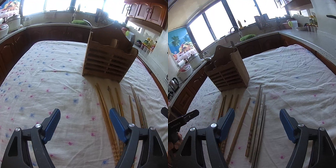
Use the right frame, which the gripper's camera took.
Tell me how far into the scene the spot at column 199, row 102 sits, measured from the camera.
~363 mm.
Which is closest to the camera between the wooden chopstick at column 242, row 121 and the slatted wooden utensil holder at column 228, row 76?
The wooden chopstick.
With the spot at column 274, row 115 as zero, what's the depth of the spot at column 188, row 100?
~689 mm.
